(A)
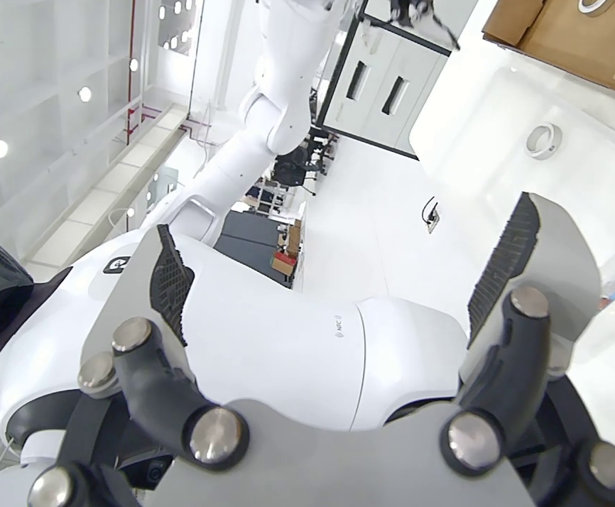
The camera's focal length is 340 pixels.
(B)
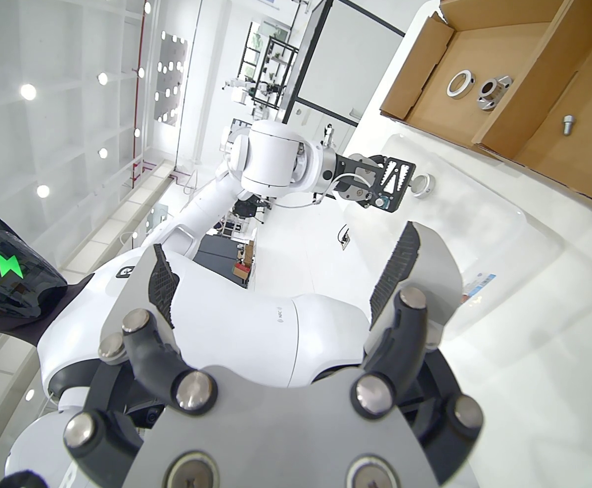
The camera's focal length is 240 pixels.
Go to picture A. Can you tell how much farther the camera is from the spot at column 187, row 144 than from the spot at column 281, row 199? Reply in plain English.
The spot at column 187, row 144 sits deeper in the scene than the spot at column 281, row 199, by 1.31 meters.

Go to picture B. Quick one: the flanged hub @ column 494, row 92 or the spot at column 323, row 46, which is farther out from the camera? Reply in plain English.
Comparing how far the spot at column 323, row 46 and the flanged hub @ column 494, row 92 are from the camera, the farther is the spot at column 323, row 46.

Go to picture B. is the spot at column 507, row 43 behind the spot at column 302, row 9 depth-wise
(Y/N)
N

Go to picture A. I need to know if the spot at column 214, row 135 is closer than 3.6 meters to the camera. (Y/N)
N

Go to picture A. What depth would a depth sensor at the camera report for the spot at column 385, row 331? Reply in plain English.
The range from the camera to the spot at column 385, row 331 is 0.52 meters.

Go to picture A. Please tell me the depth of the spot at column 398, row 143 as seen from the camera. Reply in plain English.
Seen from the camera, the spot at column 398, row 143 lies at a depth of 1.13 meters.

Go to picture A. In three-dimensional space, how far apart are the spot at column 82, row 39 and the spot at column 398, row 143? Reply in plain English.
The Euclidean distance from the spot at column 82, row 39 to the spot at column 398, row 143 measures 6.33 meters.

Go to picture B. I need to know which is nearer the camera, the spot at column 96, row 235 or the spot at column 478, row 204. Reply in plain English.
Of the spot at column 96, row 235 and the spot at column 478, row 204, the lower depth value goes to the spot at column 478, row 204.

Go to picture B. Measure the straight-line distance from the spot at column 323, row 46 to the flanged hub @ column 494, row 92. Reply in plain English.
Measured point to point, the spot at column 323, row 46 and the flanged hub @ column 494, row 92 are 0.76 meters apart.

